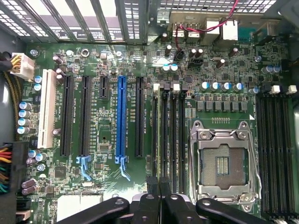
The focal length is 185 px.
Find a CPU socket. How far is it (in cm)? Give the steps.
Location: (223, 164)
Edge pixels: (188, 165), (256, 166)
Span in pixels = sqrt((256 - 188)^2 + (166 - 165)^2) = 68 px
True span ≈ 8.0 cm
Depth = focal length * true span / span in pixels = 185 * 8.0 / 68 = 21.8 cm
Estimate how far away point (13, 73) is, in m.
0.188
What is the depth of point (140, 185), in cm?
20.5
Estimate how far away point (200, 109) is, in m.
0.216
